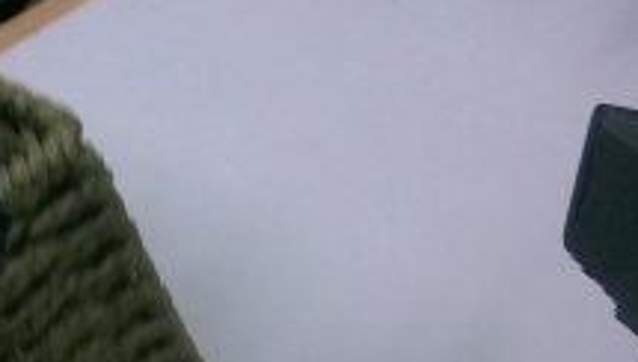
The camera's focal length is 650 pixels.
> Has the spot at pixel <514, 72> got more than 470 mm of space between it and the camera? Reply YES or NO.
NO.
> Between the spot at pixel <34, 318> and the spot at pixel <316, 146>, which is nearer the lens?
The spot at pixel <34, 318>.
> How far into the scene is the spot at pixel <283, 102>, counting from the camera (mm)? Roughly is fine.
~331 mm.
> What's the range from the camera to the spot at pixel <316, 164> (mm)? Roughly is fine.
~290 mm.
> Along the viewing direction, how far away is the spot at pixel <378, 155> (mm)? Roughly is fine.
~288 mm.
